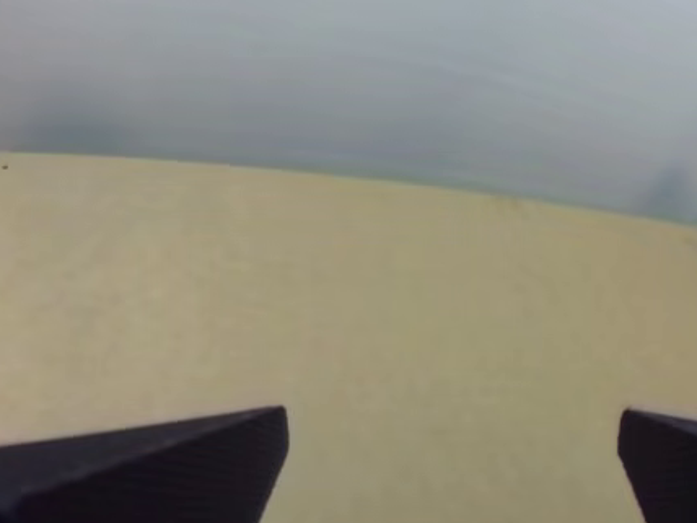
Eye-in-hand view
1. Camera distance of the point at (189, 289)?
17.9 in.
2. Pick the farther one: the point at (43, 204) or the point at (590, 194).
The point at (590, 194).
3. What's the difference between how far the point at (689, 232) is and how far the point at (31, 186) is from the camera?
8.9 in.
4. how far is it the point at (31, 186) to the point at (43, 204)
1.4 in.
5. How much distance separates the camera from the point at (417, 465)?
14.9 in.
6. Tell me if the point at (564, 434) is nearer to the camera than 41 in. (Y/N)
Y.
